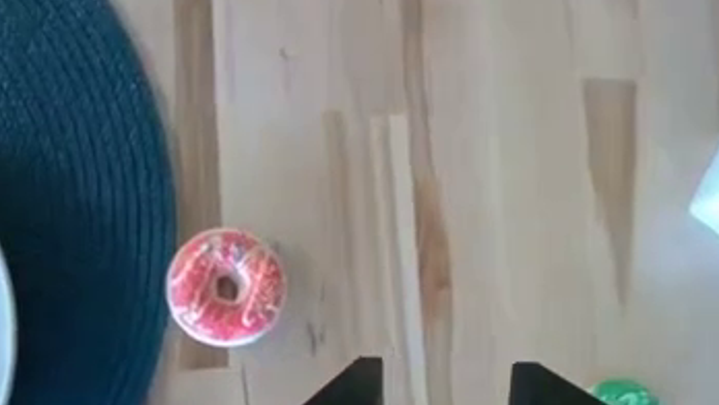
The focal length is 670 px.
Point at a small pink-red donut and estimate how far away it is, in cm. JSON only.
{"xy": [226, 273], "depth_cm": 28.1}
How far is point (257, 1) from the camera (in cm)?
31.4
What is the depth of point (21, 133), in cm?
28.0
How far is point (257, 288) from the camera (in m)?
0.284
